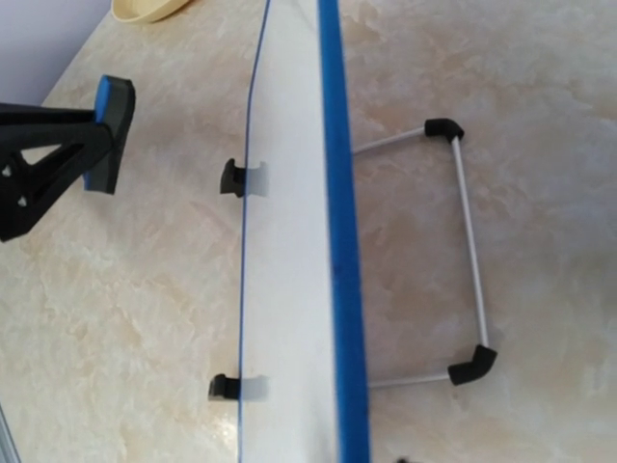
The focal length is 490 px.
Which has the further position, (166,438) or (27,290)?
(27,290)

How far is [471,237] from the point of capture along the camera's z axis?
264mm

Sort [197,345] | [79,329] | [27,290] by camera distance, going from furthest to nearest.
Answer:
[27,290] > [79,329] > [197,345]

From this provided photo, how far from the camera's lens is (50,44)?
66.4 centimetres

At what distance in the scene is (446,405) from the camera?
240 mm

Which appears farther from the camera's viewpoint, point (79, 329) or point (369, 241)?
point (79, 329)

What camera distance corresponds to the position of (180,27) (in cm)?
51.1

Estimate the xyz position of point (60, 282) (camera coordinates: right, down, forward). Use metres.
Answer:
(-0.243, 0.050, 0.458)

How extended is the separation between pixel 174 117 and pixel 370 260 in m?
0.260

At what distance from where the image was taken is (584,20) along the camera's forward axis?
271 mm

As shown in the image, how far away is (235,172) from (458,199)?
0.499 feet

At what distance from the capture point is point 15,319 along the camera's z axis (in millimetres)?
482

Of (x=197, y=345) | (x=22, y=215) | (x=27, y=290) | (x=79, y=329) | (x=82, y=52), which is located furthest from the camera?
(x=82, y=52)

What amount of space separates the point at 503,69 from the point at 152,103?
0.340 m

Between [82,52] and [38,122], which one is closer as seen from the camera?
[38,122]

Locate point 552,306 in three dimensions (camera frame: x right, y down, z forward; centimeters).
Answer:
(12.5, 3.7, 23.0)

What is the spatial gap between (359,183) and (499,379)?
5.88 inches

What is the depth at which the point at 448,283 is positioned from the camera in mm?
263

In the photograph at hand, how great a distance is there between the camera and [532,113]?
0.270 metres

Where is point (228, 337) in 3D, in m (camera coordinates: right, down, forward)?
(-0.051, 0.071, 0.327)

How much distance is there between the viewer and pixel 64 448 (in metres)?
0.375

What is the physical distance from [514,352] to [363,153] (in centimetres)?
15.9
